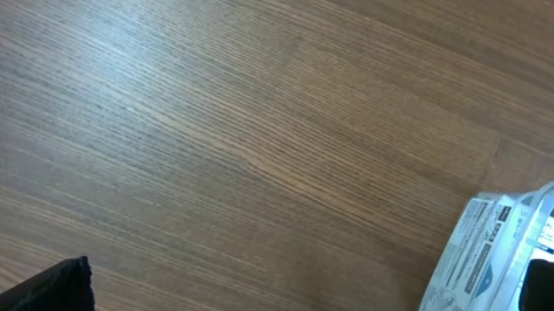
So how far away from us is the spot at pixel (x=250, y=80) in this picture in centimetres? 30.8
Could you work out the distance between the spot at pixel (x=540, y=147) and the spot at pixel (x=67, y=40) in centimetres? 34.2
Could you estimate how far the spot at pixel (x=67, y=40) is from the camera in centimetres? 30.5
Please compute the straight-line distance between the spot at pixel (x=250, y=80) and the spot at pixel (x=458, y=291). (in centimetres) 18.8
